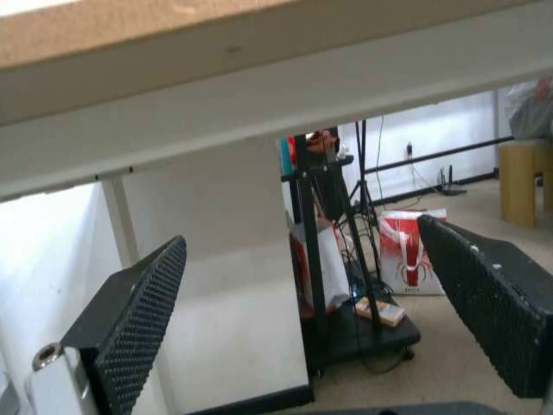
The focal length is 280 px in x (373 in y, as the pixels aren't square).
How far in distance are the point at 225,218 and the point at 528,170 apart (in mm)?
1937

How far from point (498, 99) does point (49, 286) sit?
3709 mm

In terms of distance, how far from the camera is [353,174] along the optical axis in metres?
2.842

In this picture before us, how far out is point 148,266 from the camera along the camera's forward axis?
0.092m

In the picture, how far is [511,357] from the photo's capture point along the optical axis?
0.073 m

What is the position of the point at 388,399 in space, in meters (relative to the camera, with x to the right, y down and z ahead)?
(0.342, 0.439, 0.877)

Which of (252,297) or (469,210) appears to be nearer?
(252,297)

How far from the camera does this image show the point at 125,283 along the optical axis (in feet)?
0.283

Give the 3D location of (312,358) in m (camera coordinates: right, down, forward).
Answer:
(0.119, 0.387, 0.997)

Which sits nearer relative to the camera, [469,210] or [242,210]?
[242,210]

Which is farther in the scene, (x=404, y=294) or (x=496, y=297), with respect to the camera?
(x=404, y=294)

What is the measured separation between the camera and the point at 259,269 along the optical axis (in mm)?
867

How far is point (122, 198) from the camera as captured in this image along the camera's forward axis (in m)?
0.740

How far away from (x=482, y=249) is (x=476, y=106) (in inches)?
140.65

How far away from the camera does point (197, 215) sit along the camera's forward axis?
2.728ft

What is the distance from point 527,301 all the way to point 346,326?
110.8cm

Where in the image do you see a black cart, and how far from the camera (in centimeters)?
[345,323], 112.5 centimeters

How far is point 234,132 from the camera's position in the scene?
24.9 cm
